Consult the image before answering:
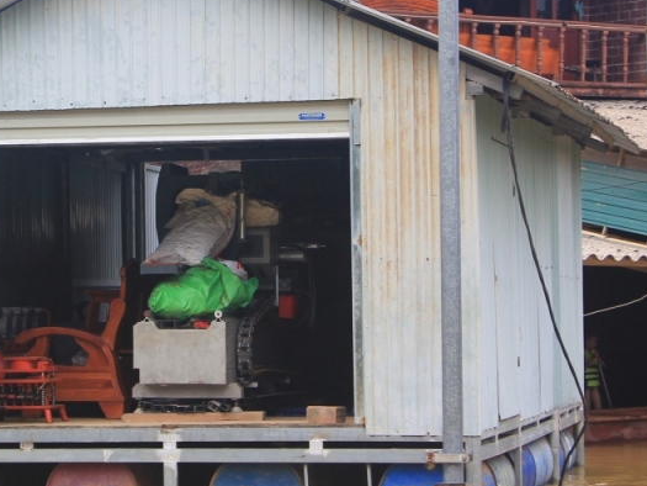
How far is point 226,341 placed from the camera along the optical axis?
44.2 feet

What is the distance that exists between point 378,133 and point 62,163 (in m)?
4.80

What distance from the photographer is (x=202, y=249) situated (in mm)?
14152

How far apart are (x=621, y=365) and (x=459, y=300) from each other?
35.3ft

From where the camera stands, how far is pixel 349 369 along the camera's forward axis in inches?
652

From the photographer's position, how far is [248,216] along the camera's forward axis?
596 inches

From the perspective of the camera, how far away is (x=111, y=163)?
17197 mm

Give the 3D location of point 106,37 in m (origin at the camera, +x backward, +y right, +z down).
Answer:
(-13.16, -1.57, -1.49)

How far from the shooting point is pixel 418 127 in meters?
12.7

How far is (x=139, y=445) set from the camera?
13.4m

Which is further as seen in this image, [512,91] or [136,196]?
[136,196]

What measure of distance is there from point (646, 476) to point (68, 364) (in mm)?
5479

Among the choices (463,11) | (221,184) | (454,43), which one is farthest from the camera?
(463,11)

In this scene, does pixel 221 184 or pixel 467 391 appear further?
pixel 221 184

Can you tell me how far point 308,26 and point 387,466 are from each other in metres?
3.14

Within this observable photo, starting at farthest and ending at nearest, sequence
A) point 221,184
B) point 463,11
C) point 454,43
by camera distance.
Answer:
point 463,11 → point 221,184 → point 454,43

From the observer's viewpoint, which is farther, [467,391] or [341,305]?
[341,305]

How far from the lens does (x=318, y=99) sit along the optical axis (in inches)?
507

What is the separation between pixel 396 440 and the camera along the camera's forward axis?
12656mm

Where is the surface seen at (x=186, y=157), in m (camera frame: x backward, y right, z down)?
(-16.41, -1.23, -0.77)

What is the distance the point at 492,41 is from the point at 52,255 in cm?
764

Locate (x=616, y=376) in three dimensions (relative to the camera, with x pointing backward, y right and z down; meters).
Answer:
(-22.54, 3.54, 1.61)

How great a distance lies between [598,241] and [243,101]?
6962 mm
